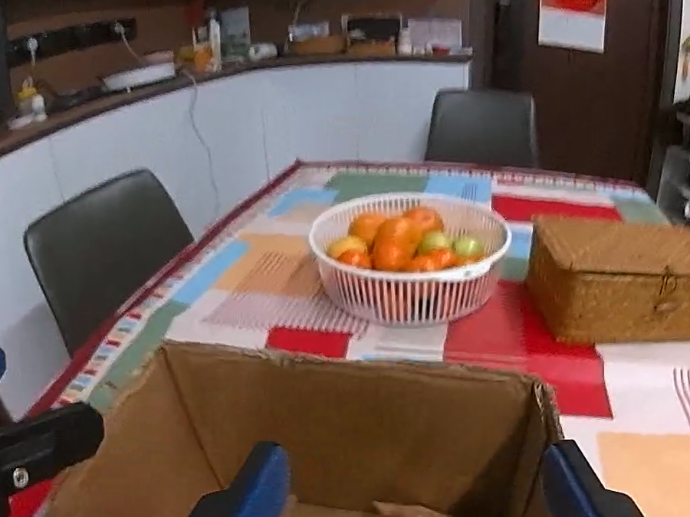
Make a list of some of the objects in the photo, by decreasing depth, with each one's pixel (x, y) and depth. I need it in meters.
1. black chair: [477, 127], 1.572 m
2. black chair: [88, 255], 0.730 m
3. orange fruit: [427, 220], 0.663 m
4. orange fruit: [366, 227], 0.651 m
5. orange fruit: [402, 230], 0.612 m
6. green fruit: [432, 241], 0.599 m
7. orange fruit: [388, 254], 0.540 m
8. white plastic basket: [399, 299], 0.522 m

